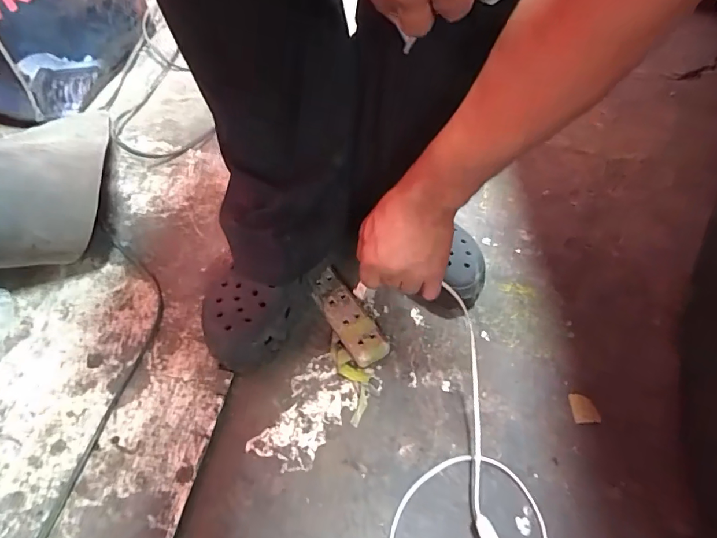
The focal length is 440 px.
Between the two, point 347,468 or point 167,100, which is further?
point 167,100

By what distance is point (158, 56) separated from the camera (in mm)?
951

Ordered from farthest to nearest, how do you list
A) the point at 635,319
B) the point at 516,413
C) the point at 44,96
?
1. the point at 44,96
2. the point at 635,319
3. the point at 516,413

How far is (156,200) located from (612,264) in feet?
2.227

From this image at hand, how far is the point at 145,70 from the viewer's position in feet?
3.066

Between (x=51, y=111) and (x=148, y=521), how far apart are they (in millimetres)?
713

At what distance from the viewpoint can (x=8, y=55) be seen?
69.3 cm

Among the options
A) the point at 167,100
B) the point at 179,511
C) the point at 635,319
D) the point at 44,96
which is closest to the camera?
the point at 179,511

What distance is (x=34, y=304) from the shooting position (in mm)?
554

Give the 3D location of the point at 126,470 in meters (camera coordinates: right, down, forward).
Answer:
(-0.238, 0.207, 0.434)

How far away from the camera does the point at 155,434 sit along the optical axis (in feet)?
1.503

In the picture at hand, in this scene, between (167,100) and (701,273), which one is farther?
(167,100)

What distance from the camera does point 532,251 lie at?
0.644m

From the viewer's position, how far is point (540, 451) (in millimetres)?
468

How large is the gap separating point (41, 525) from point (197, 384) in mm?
189

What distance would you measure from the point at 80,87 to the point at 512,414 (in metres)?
0.898

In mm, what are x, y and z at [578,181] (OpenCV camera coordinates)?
(361, -141, 743)

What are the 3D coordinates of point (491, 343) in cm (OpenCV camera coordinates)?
(16.7, 9.5, 55.0)

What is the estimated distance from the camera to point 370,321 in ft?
1.759

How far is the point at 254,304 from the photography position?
0.490 m

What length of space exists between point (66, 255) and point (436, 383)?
1.552 ft

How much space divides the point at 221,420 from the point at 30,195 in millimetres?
346
